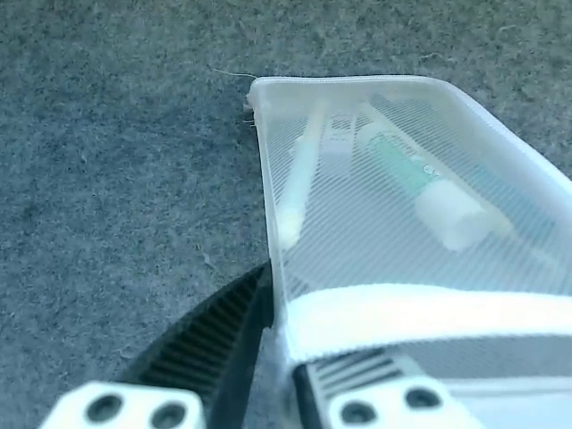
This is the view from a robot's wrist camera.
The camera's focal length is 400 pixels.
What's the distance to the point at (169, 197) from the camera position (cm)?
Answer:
27.4cm.
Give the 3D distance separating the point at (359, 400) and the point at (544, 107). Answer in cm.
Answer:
26.9cm.
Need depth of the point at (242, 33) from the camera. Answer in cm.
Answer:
28.4cm.
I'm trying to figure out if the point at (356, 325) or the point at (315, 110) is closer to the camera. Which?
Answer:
The point at (356, 325).
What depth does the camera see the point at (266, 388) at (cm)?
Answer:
25.7cm.
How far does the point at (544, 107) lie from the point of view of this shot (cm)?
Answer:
26.5cm.
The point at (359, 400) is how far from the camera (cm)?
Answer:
7.2cm.
